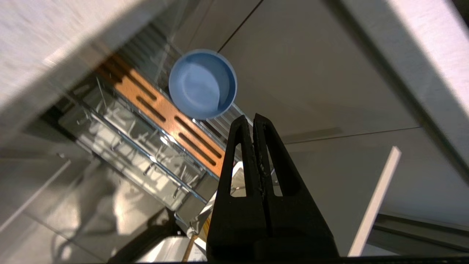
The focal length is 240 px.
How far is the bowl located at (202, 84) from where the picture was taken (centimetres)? 44.2 cm
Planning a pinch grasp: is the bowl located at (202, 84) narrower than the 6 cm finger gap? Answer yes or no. No
